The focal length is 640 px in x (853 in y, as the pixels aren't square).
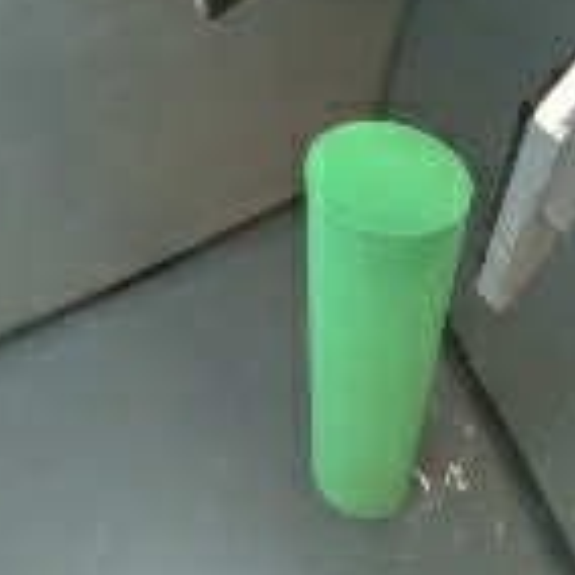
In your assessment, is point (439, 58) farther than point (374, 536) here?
Yes

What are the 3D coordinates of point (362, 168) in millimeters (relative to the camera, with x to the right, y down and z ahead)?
(19, -23, 162)

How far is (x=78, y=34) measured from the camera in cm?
30.3

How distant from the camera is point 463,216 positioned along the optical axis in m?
0.156

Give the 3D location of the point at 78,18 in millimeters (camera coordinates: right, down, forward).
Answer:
(-100, -97, 302)

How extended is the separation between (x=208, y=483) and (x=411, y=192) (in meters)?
0.167

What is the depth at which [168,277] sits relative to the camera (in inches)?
13.16

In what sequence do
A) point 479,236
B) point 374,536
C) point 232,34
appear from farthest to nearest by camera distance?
point 232,34 > point 479,236 > point 374,536

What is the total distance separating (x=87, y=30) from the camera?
0.304 m

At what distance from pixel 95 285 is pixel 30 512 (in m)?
0.085

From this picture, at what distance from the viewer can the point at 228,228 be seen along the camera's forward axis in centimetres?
33.9

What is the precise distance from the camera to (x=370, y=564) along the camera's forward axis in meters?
0.268

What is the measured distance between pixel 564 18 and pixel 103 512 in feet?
0.870

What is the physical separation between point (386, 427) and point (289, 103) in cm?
16.3

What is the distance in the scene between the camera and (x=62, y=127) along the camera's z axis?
0.307 m

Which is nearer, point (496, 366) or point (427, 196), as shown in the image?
point (427, 196)

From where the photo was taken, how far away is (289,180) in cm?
34.2

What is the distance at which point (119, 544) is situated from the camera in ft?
0.910

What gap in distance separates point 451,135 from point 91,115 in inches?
7.03

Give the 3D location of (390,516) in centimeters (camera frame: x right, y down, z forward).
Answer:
(4.5, 7.4, 27.7)

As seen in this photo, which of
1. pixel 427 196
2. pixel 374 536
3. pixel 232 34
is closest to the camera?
pixel 427 196

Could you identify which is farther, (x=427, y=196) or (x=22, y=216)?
(x=22, y=216)

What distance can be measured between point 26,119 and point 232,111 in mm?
99
